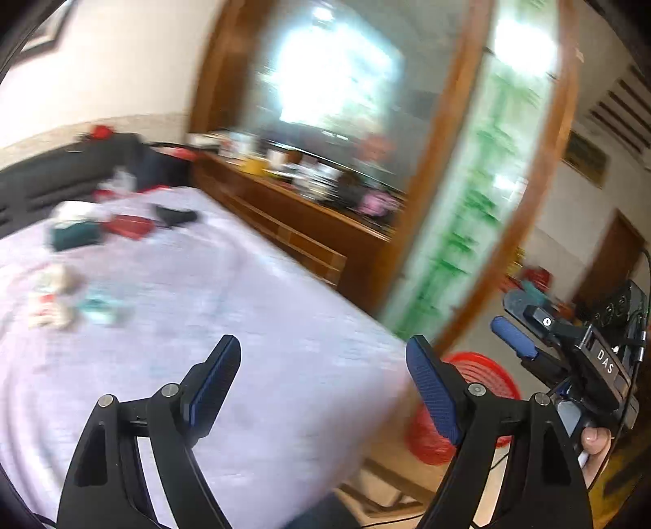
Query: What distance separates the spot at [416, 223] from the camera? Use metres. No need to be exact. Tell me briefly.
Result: The distance from the camera to the spot at [416, 223] is 0.59 m.
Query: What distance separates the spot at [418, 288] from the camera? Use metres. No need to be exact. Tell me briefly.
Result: The distance from the camera to the spot at [418, 288] is 0.76 m.
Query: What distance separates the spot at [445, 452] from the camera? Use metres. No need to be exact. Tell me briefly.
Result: The distance from the camera to the spot at [445, 452] is 0.32 m.
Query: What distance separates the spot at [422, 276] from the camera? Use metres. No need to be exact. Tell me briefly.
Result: The distance from the camera to the spot at [422, 276] is 0.74 m.
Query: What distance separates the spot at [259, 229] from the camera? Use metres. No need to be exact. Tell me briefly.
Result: The distance from the camera to the spot at [259, 229] is 0.87 m.
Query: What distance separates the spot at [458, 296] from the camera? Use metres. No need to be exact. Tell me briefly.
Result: The distance from the camera to the spot at [458, 296] is 0.68 m.
